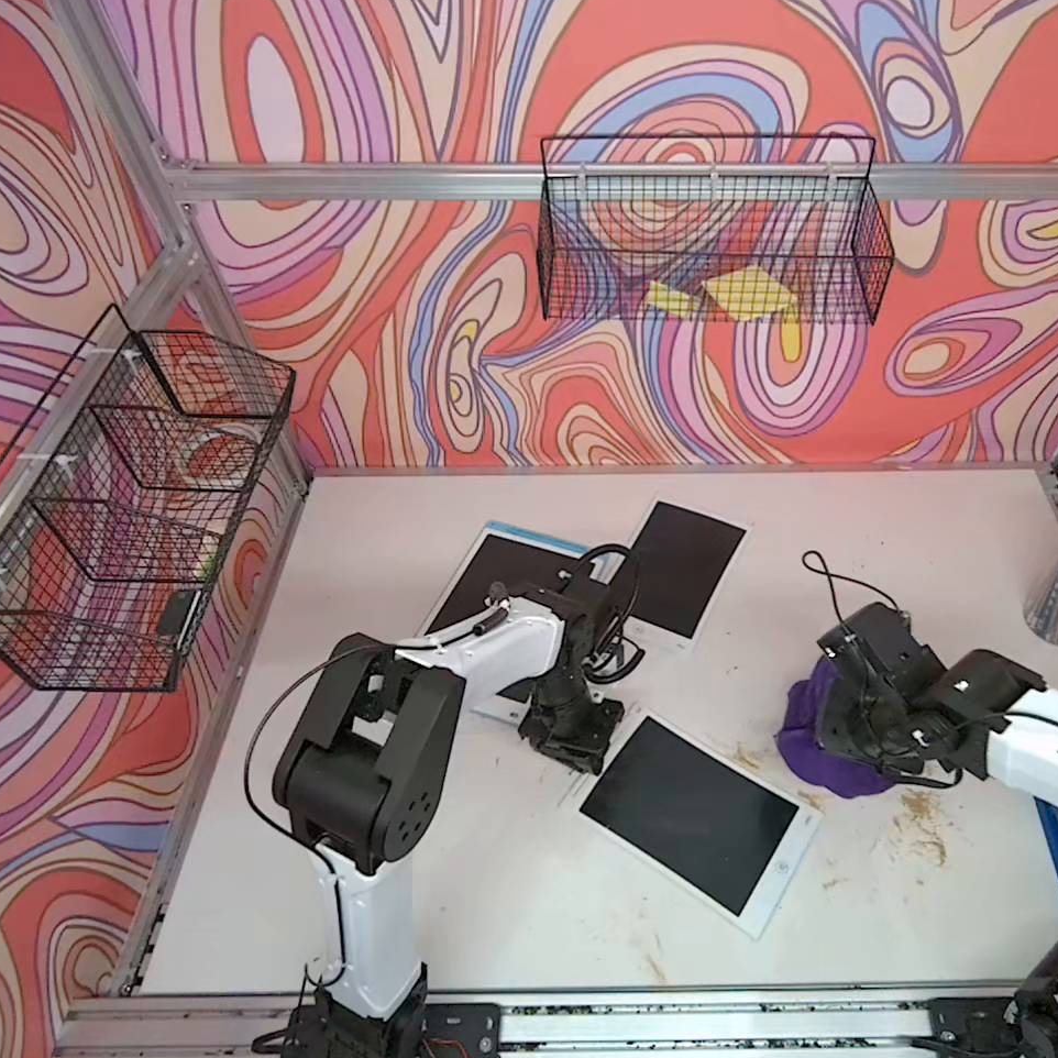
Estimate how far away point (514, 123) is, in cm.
89.2
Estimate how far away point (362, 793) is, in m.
0.508
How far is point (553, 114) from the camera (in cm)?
88.0
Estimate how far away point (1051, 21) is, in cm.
81.5
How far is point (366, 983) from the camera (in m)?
0.611
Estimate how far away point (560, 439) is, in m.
1.228
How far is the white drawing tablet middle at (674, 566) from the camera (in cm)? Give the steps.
True span ≈ 13.9 cm
Edges: (630, 544), (718, 589)
Apparent span = √((718 - 630)² + (589 - 544)²) = 99 px
Focal length ≈ 810 px
Distance from the camera = focal length · true span / apparent span = 810 · 13.9 / 99 = 113.7 cm
